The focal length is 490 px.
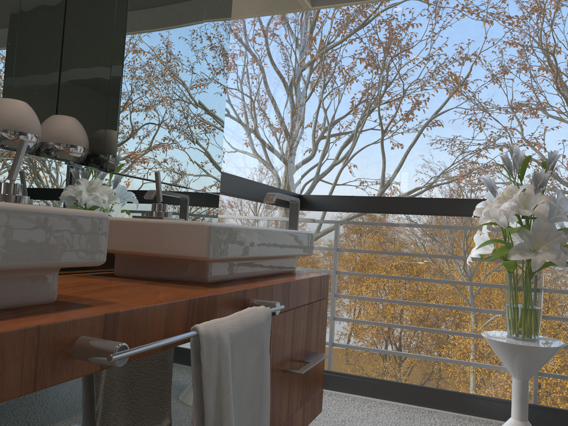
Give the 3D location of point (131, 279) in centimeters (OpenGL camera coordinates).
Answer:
(-37, -17, -120)

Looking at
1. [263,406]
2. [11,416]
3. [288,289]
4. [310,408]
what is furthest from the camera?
[310,408]

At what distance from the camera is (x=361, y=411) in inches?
95.1

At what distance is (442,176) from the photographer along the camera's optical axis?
13.8 metres

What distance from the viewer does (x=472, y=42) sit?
460 centimetres

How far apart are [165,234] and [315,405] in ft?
2.89

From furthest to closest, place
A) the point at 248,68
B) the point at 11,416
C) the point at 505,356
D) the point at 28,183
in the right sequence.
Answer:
the point at 248,68 → the point at 505,356 → the point at 28,183 → the point at 11,416

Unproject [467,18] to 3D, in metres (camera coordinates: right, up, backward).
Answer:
(1.79, 1.84, -4.78)

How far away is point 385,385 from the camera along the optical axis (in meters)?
2.61

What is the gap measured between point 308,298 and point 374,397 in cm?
136

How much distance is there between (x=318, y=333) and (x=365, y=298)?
537cm

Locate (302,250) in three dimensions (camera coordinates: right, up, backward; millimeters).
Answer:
(61, -143, -1662)

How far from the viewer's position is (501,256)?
1858 mm

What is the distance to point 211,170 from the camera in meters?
1.88

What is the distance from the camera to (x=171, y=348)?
0.96 m

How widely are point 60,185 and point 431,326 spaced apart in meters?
54.1

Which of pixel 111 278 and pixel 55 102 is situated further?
pixel 55 102

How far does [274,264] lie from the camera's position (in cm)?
157

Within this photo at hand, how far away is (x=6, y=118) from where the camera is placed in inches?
44.2

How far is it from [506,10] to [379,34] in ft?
4.02

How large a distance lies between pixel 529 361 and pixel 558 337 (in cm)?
3281

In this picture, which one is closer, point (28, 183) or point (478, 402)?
point (28, 183)

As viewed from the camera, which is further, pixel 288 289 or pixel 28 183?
pixel 288 289
